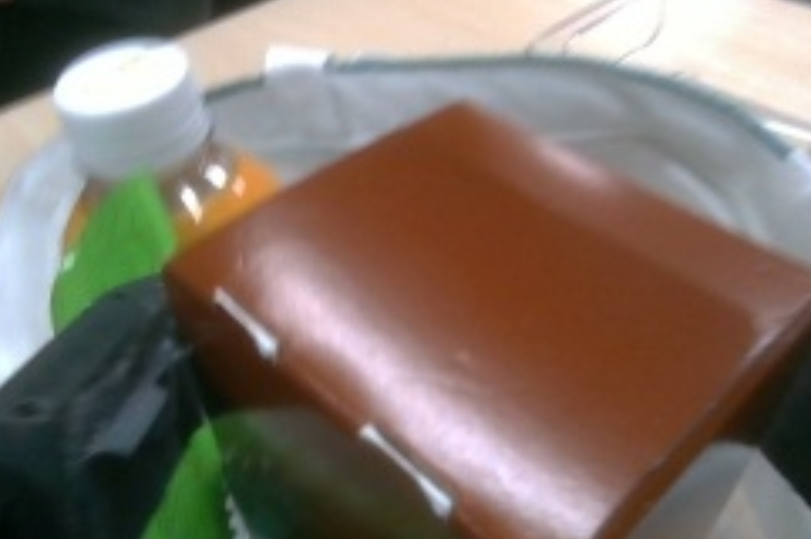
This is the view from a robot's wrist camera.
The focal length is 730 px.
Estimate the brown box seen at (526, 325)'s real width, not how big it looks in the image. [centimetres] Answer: 5.0 centimetres
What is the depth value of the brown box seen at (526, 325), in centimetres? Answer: 6.9 centimetres
